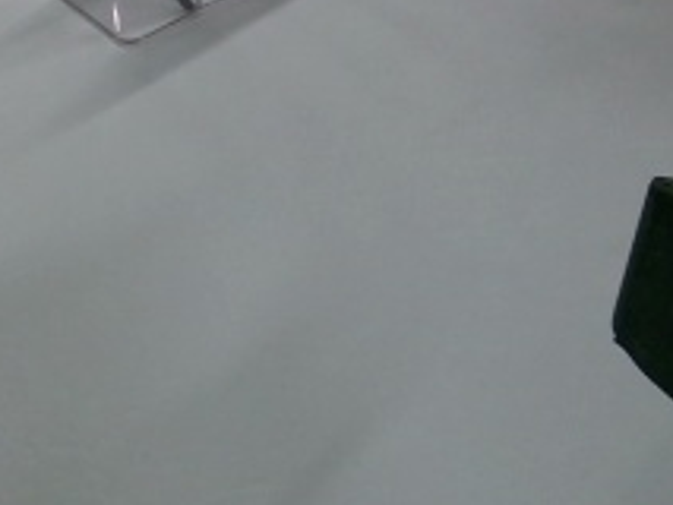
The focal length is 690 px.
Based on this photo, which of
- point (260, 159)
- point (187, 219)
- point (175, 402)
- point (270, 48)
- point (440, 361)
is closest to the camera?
point (175, 402)

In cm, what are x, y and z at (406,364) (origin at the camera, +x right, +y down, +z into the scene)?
(2.1, 3.6, 22.3)

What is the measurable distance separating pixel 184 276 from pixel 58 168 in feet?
0.23

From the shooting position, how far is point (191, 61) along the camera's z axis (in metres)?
0.30

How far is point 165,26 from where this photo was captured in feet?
1.02

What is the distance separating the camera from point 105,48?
298mm

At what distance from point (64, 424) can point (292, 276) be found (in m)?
0.09

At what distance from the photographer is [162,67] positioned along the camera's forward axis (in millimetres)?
295

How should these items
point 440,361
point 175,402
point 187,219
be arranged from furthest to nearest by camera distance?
point 187,219 → point 440,361 → point 175,402

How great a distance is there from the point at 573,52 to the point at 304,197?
0.529ft

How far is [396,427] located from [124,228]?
4.55 inches

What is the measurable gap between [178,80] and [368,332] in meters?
0.14

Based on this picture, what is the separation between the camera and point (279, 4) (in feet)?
1.09

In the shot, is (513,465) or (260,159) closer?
(513,465)

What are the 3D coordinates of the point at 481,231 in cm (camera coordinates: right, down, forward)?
(5.2, -0.7, 26.2)

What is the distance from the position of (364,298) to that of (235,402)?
0.06 m

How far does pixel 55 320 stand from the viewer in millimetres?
213

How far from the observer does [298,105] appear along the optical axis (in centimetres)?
29.1

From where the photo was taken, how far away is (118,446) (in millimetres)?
192

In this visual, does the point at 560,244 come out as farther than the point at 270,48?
No

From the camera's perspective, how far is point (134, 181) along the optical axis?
0.25 m

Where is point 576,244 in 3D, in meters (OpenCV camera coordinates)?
(0.086, -0.003, 0.265)

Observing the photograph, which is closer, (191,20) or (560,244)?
(560,244)
